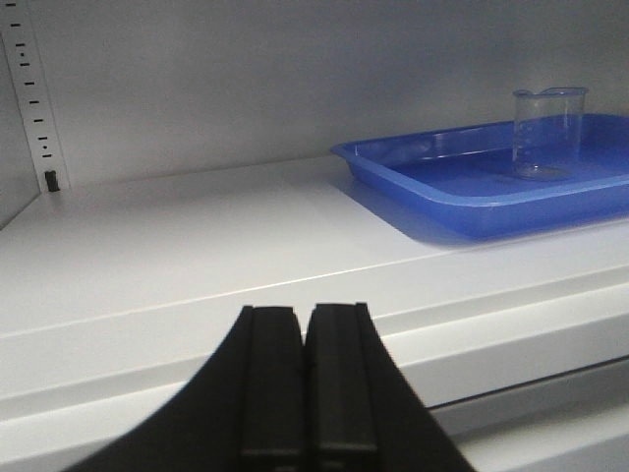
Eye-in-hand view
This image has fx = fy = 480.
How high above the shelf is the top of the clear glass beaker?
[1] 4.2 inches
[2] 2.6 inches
2
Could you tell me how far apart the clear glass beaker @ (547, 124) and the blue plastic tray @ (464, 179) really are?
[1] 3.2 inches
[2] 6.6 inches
1
